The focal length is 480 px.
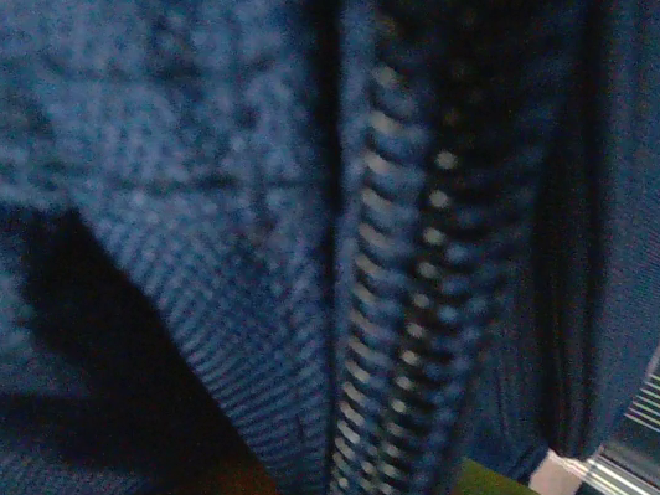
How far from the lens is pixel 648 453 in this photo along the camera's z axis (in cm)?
68.7

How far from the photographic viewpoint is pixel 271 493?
6.9cm

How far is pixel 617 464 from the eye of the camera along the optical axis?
759mm

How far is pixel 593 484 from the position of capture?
769 mm
